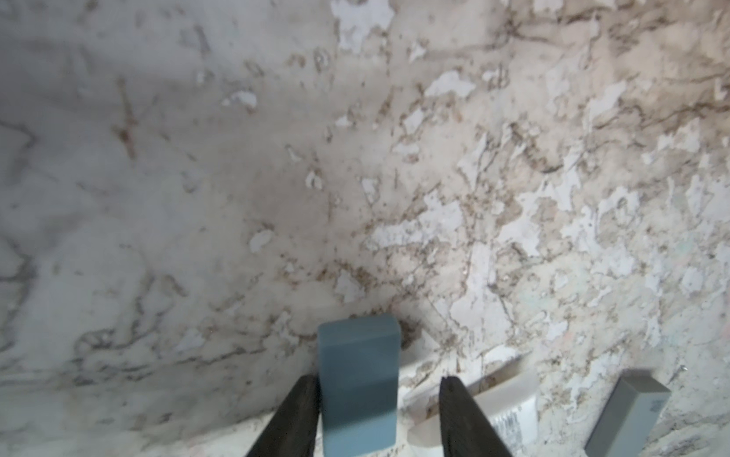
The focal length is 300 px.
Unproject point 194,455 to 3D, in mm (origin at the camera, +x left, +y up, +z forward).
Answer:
(57, -71, 103)

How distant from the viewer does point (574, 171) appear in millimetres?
103

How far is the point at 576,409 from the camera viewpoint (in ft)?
0.49

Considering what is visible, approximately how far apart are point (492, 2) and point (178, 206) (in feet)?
0.33

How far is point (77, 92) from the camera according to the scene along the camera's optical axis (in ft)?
0.22

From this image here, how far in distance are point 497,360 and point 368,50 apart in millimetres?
120

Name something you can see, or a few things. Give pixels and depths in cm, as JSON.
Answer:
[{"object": "eraser", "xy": [358, 390], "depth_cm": 9.2}]

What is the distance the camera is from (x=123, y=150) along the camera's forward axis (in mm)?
72

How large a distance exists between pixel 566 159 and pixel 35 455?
186mm

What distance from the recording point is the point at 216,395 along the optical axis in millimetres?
98

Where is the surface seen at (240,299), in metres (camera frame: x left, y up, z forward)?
(0.037, -0.019, 0.090)

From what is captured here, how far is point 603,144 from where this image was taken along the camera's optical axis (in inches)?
4.04

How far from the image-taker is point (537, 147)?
9.7 centimetres

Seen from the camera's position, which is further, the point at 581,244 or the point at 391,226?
the point at 581,244

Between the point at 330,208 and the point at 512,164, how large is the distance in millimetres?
62

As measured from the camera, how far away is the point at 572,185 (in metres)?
0.10

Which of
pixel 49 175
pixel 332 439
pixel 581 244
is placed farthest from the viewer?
pixel 581 244
